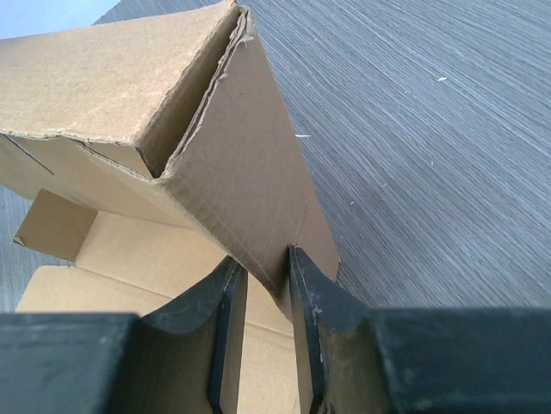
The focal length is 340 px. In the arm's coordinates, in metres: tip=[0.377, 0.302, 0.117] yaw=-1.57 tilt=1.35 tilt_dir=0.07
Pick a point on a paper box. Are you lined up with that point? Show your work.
Paper box: pixel (151, 118)
Spot straight below the gripper: (265, 251)
Error right in the image ≈ 0.003 m
Error up in the image ≈ 0.001 m
Image right, in the arm's axes = (cos(yaw), sin(yaw)) = (cos(-1.57), sin(-1.57)) = (0.001, -1.000)
Image up, in the arm's axes = (-sin(yaw), cos(yaw)) = (1.000, 0.001)
Move = error right × image right + error up × image up = 0.003 × (0.001, -1.000) + 0.001 × (1.000, 0.001) = (0.001, -0.003) m
Target = tip + move = (0.377, 0.302) + (0.001, -0.003) = (0.378, 0.299) m
Distance to move = √(0.001² + (-0.003)²) = 0.003 m
Lined up (within 0.02 m)? 0.003 < 0.02, so yes
